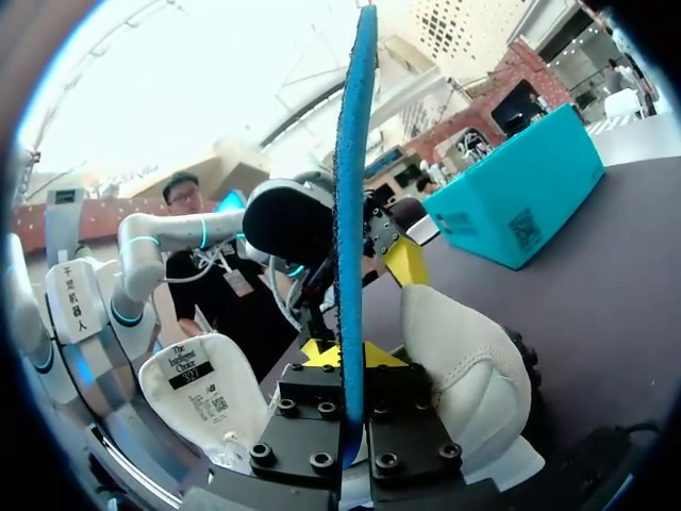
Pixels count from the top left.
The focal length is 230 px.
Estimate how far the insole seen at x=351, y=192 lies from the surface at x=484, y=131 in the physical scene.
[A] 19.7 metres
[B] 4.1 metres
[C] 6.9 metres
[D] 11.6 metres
C
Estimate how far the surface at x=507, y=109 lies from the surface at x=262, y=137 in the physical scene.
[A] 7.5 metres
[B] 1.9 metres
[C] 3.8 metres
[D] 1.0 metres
A
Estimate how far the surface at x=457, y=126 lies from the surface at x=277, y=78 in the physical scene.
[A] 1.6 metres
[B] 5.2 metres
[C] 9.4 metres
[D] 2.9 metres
B
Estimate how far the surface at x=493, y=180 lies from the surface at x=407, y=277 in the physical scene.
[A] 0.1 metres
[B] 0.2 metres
B
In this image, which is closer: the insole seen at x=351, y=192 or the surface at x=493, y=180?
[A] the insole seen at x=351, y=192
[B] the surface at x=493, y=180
A
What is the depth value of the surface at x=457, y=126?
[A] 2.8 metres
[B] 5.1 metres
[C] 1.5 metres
B
